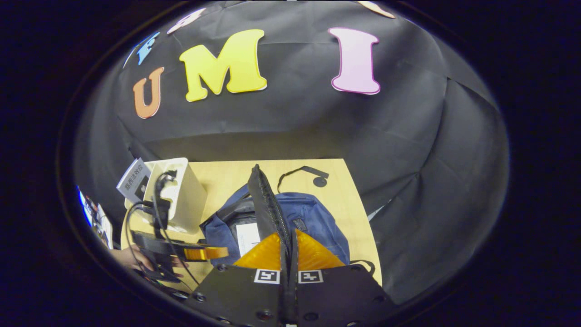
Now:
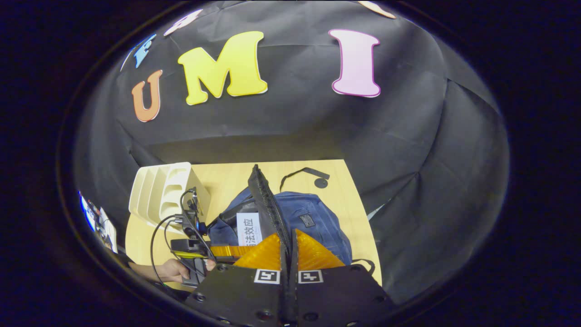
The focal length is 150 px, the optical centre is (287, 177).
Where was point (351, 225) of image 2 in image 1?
[350, 226]
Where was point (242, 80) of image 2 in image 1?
[242, 77]
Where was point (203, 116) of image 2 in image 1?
[202, 113]
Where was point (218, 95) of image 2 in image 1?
[217, 92]
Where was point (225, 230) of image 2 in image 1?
[221, 229]
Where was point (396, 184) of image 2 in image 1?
[396, 184]
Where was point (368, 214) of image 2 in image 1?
[368, 215]
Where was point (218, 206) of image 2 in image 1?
[214, 204]
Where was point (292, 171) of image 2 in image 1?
[291, 170]
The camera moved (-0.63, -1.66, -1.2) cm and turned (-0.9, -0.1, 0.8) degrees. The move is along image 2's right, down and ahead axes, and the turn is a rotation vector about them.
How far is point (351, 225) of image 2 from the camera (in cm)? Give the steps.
Same point in image 1: (350, 226)
Lens distortion: too large to triangulate
Depth ≈ 44.9 cm
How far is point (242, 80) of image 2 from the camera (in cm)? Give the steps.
Same point in image 1: (242, 77)
Lens distortion: too large to triangulate
Depth ≈ 38.9 cm
